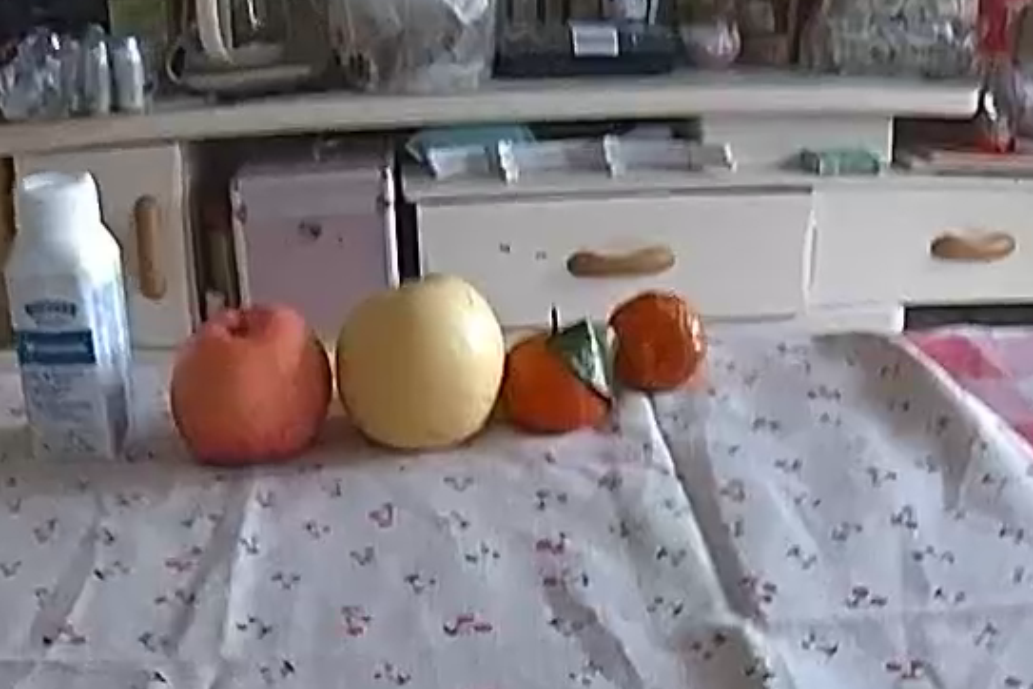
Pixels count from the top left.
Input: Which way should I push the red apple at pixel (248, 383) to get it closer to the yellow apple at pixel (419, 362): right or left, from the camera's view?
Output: right
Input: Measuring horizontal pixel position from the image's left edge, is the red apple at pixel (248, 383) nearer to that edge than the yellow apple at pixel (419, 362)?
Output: yes
